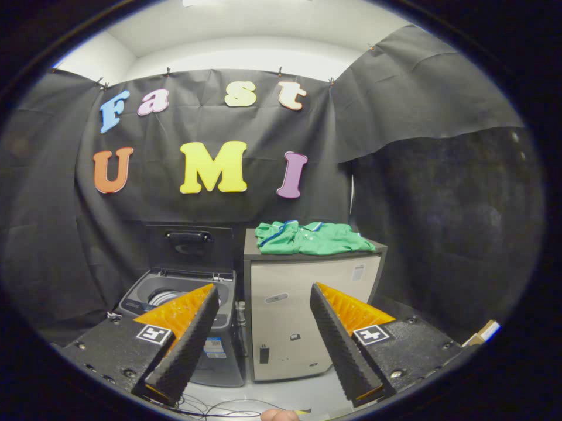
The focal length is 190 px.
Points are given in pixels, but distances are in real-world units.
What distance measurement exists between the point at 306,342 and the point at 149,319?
0.625m

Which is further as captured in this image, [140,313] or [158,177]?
[158,177]

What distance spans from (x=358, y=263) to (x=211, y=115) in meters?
1.072

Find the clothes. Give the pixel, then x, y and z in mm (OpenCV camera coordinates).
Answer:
(312, 238), at (84, 83, 487)

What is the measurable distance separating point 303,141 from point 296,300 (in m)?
0.943

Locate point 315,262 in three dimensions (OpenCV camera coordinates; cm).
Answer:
(8.1, 13.6, 41.1)

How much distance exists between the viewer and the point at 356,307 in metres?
0.103

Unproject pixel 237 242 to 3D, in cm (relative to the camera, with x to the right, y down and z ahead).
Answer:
(-23.8, 20.4, 101.9)

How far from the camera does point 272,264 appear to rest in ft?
1.313

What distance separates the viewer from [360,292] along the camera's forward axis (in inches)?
17.49

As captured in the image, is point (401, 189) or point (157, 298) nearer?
point (157, 298)

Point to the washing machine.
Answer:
[216,351]

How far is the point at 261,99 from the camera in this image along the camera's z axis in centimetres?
95.2

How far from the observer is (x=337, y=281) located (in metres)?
0.426

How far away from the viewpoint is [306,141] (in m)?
1.033

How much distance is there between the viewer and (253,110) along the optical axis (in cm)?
95.0

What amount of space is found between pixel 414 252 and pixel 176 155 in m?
1.280

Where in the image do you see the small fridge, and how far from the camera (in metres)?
(298, 316), 0.443 metres

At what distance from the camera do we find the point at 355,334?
0.223 feet

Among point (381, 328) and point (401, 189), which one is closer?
point (381, 328)

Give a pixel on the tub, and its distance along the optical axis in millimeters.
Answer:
(166, 295), 584 millimeters
